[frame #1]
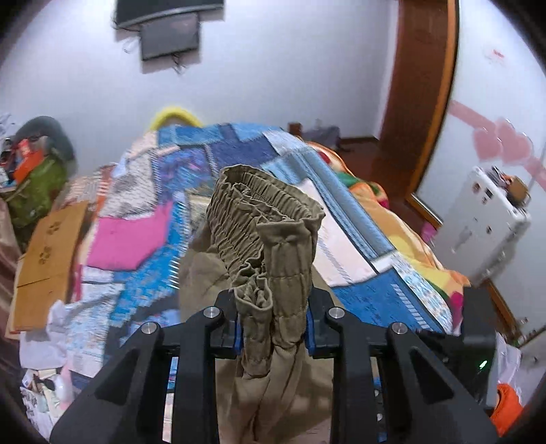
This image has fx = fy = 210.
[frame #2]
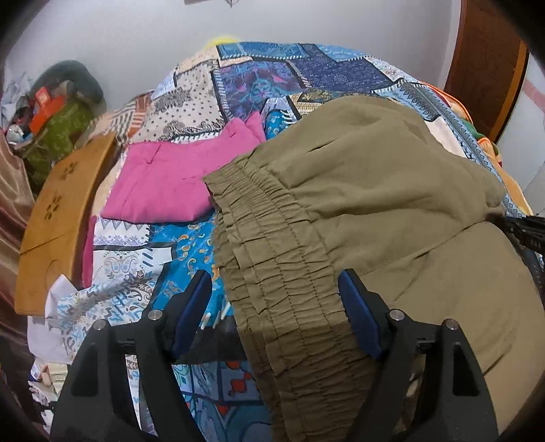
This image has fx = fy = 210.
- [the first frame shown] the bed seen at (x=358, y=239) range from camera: 421 millimetres
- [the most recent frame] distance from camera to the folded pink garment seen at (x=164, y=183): 259 millimetres
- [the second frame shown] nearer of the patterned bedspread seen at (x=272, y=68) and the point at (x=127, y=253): The point at (x=127, y=253)
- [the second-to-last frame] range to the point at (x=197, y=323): 69 millimetres
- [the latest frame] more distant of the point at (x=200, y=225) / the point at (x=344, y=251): The point at (x=200, y=225)
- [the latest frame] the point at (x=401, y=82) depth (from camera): 339 millimetres
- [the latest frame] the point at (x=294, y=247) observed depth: 120 millimetres
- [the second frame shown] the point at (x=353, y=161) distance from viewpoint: 143 millimetres
